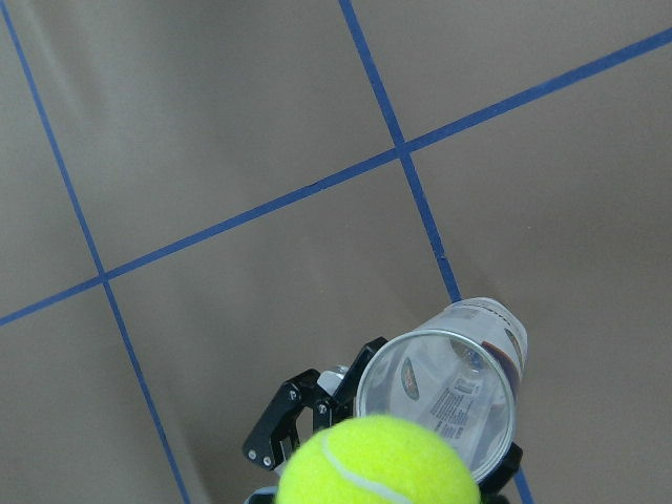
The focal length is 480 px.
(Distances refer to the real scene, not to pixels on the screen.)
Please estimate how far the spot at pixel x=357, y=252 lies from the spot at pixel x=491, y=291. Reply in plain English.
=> The distance is about 0.129 meters.
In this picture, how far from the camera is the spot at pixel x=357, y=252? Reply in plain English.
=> Around 0.469 meters.
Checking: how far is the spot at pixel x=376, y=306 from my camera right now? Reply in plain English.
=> The depth is 0.470 meters.
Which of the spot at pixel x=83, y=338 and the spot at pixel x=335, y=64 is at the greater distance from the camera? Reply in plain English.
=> The spot at pixel x=83, y=338 is farther.
